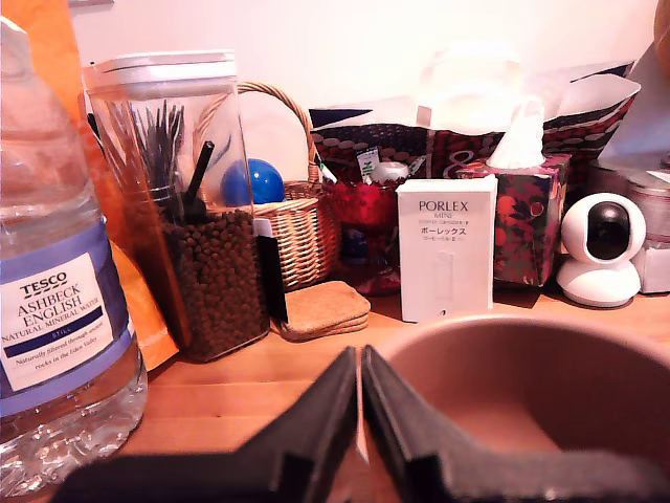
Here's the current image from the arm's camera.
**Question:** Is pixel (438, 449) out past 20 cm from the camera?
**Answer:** no

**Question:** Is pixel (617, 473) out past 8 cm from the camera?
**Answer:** no

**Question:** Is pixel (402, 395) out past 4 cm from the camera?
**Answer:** yes

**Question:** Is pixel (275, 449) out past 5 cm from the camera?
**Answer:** yes

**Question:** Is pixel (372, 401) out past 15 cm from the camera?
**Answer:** no

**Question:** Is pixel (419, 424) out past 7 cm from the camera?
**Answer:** yes

